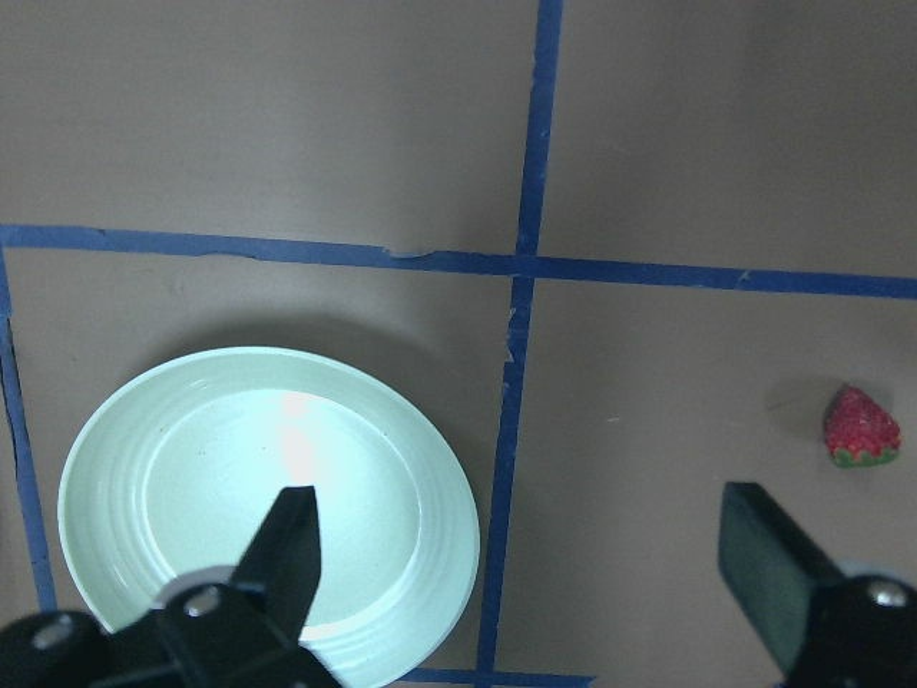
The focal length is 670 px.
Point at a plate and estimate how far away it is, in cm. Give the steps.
Position in the image: (179, 465)
Endpoints: (68, 458), (478, 555)
Size in pixels = √((478 - 68)² + (555 - 458)²) = 421 px
Real size ≈ 19.1 cm
Distance = focal length · real size / size in pixels = 670 · 19.1 / 421 = 30.4 cm
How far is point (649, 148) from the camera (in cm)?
28.4
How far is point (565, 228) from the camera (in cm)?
29.4
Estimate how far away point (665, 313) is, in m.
0.31
